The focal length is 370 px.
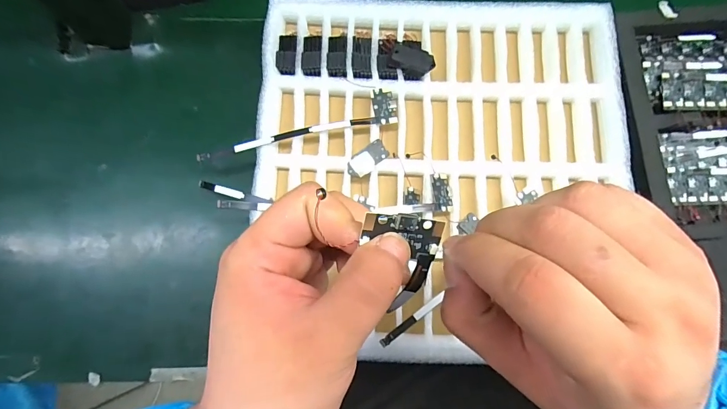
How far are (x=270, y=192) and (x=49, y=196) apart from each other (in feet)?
0.859

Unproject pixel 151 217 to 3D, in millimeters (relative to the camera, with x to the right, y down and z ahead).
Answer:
(-226, 14, 394)

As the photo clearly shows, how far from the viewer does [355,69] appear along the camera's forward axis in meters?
0.360

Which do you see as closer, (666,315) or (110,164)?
(666,315)

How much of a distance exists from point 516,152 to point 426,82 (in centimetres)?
11.1

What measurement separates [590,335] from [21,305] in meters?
0.504

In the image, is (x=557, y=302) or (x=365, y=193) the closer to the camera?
(x=557, y=302)

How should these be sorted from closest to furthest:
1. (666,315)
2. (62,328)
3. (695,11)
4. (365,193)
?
(666,315), (365,193), (62,328), (695,11)

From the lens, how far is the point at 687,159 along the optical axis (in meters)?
0.382

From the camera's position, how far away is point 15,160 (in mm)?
412

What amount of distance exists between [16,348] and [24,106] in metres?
0.266

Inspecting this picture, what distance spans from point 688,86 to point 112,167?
2.035ft

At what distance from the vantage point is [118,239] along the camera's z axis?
1.275 feet

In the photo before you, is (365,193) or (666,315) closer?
(666,315)

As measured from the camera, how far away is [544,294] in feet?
0.387

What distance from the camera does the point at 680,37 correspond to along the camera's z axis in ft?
1.338

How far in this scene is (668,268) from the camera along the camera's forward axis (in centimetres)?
12.6

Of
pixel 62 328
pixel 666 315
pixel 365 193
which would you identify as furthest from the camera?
pixel 62 328

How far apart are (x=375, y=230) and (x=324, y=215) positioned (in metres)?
0.023

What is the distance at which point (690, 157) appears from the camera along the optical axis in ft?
1.254

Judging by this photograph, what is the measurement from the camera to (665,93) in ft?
1.273

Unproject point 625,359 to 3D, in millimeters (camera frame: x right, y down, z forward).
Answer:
(80, 47, 113)

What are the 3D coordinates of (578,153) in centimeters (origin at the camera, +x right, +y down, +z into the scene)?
(20.8, -5.0, 35.9)
